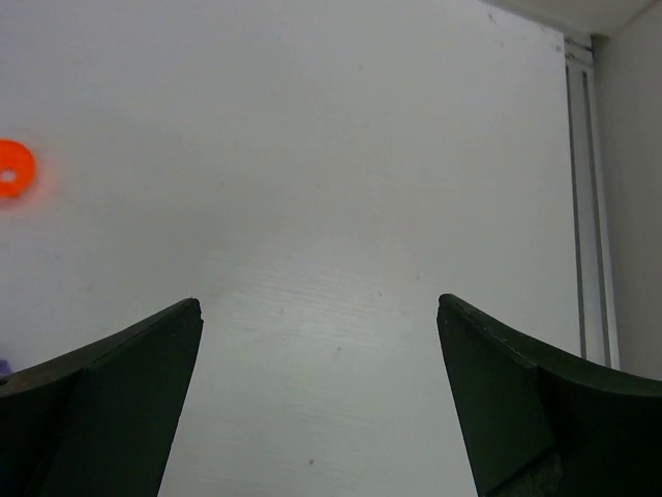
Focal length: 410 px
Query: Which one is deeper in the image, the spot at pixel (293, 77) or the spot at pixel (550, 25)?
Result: The spot at pixel (550, 25) is further away.
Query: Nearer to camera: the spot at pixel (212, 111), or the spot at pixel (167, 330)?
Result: Going with the spot at pixel (167, 330).
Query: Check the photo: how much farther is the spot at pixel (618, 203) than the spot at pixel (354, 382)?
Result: Approximately 14.6cm.
